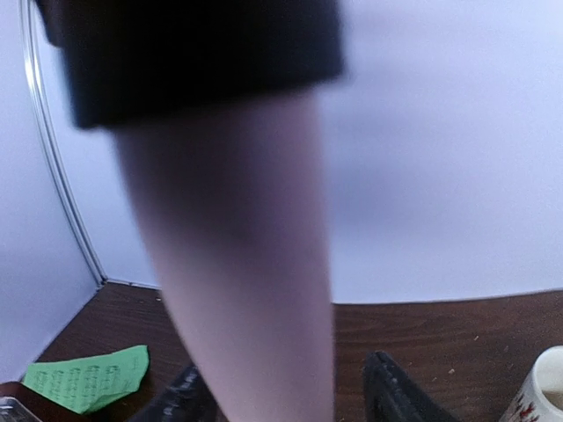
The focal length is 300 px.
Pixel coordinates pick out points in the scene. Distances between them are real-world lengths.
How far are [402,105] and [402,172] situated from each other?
100 millimetres

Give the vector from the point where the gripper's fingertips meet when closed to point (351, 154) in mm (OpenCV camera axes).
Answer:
(96, -135, 338)

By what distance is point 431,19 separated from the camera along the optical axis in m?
0.32

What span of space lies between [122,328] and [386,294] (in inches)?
20.80

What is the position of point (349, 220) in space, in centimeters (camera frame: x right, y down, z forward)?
(10.4, 1.9, 47.4)

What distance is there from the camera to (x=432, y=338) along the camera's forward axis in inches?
16.68

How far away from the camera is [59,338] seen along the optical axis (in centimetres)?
47.8

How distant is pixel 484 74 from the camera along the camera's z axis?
333 millimetres

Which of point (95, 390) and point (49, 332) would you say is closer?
point (95, 390)

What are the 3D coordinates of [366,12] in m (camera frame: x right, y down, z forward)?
(0.111, -0.268, 0.338)

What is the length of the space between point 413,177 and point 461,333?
281 millimetres

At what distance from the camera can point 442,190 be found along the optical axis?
420 millimetres

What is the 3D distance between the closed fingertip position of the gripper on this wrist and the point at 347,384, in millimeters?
361

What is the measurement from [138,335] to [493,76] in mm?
753

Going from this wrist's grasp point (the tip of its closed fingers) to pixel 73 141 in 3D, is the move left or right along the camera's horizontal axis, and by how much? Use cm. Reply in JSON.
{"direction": "left", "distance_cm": 47.1}

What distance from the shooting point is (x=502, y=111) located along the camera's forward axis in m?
0.35

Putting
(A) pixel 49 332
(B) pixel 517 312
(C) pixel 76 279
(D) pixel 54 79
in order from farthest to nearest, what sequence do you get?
(C) pixel 76 279 > (A) pixel 49 332 > (D) pixel 54 79 > (B) pixel 517 312

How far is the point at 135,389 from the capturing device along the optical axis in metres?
0.38

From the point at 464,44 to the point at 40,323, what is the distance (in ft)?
3.22

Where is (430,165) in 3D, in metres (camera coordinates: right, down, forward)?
(0.218, -0.064, 0.410)

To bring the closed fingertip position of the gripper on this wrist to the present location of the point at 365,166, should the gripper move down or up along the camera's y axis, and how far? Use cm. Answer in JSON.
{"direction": "up", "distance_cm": 11.7}

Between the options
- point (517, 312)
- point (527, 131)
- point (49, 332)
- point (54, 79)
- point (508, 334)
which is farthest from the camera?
point (49, 332)

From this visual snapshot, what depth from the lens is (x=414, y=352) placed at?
0.41m

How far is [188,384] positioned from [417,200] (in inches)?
17.21

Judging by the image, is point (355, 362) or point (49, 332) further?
point (49, 332)

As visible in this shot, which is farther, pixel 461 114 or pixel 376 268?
pixel 376 268

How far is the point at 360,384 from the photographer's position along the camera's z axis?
373 mm
